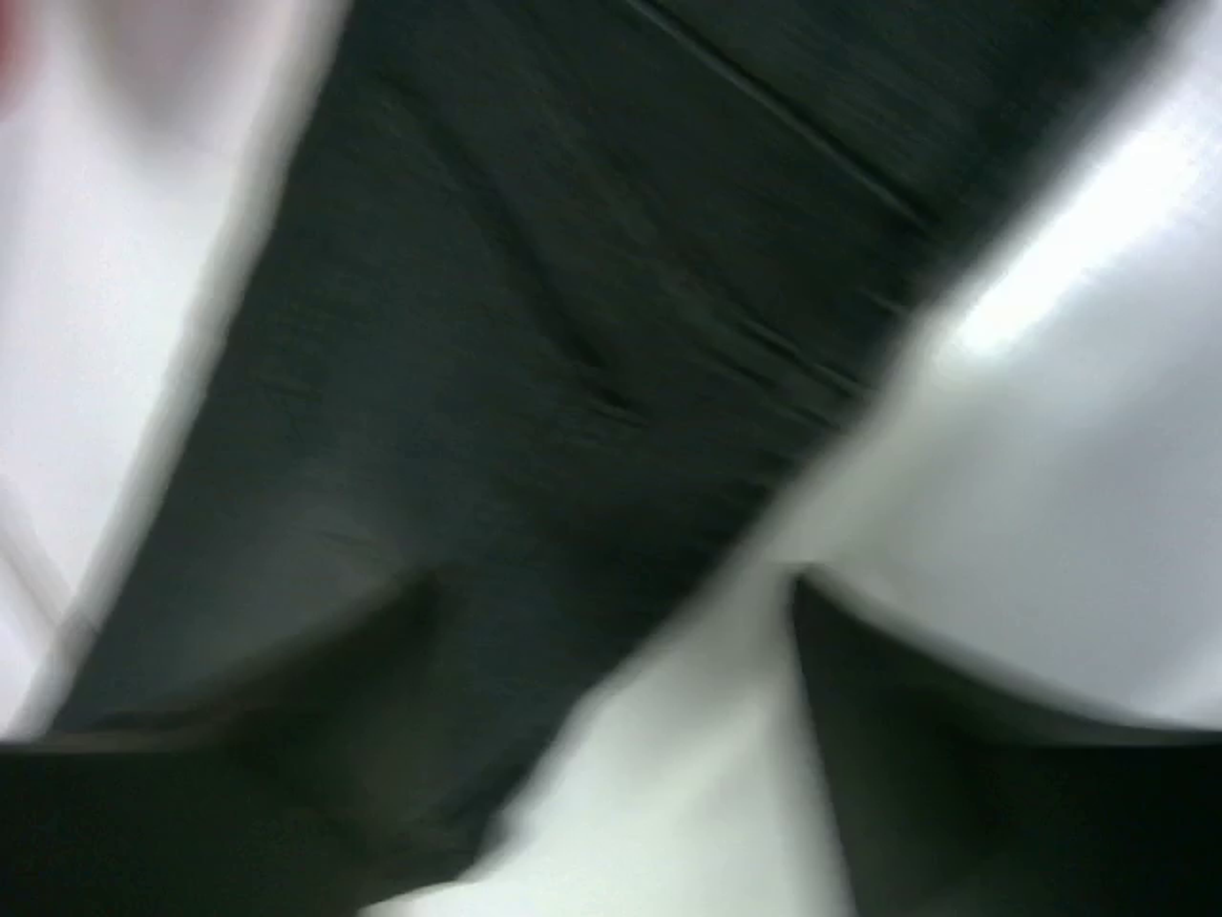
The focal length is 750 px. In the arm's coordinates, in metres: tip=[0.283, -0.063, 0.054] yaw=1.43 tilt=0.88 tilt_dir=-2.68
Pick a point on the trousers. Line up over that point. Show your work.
Trousers: pixel (573, 325)
Where the gripper would land: (748, 518)
Error right in the picture: about -0.054 m
Error up in the picture: about 0.052 m
Picture right, in the arm's axes = (cos(yaw), sin(yaw)) = (cos(1.43), sin(1.43)) = (0.140, 0.990)
Picture up, in the arm's axes = (-sin(yaw), cos(yaw)) = (-0.990, 0.140)
Move = error right * picture right + error up * picture up = -0.054 * (0.140, 0.990) + 0.052 * (-0.990, 0.140) = (-0.059, -0.046) m
Goal = tip + move = (0.283, -0.063) + (-0.059, -0.046) = (0.224, -0.109) m
Length of the move = sqrt((-0.059)^2 + (-0.046)^2) = 0.075 m
Lined up before the move (within 0.02 m)? 0.075 >= 0.02, so no
